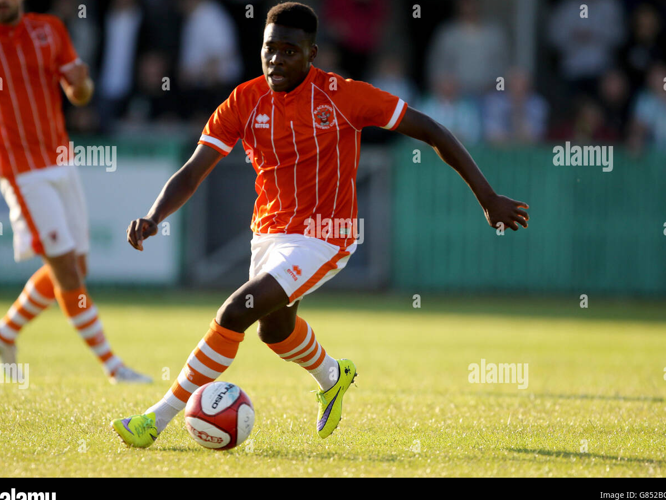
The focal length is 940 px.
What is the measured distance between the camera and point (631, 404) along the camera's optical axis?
6.29 meters

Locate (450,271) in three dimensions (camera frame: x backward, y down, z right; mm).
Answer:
(-15129, 341, 1892)

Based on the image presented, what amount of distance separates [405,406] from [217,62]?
403 inches

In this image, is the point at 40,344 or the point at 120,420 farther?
the point at 40,344

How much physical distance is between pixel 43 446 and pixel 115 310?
799 cm

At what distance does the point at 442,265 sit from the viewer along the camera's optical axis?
1513cm

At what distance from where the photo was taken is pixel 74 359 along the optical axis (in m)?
8.45

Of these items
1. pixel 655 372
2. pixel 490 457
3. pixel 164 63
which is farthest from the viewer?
pixel 164 63

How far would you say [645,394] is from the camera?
6.75 metres

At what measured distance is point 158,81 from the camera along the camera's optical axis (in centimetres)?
1511

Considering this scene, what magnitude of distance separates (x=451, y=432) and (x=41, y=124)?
155 inches

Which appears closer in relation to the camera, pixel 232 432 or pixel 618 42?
pixel 232 432

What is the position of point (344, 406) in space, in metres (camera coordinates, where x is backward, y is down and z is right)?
(-6.11, 1.01, 0.07)

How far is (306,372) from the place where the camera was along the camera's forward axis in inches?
321

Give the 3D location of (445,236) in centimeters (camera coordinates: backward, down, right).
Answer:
(-1511, -21, 181)

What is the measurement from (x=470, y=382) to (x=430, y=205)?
7.95 m

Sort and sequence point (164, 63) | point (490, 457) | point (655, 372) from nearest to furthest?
point (490, 457)
point (655, 372)
point (164, 63)

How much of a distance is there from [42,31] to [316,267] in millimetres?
3419

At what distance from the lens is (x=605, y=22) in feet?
53.6

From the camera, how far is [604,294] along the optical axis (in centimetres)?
1496

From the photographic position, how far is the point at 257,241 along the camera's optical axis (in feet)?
16.6
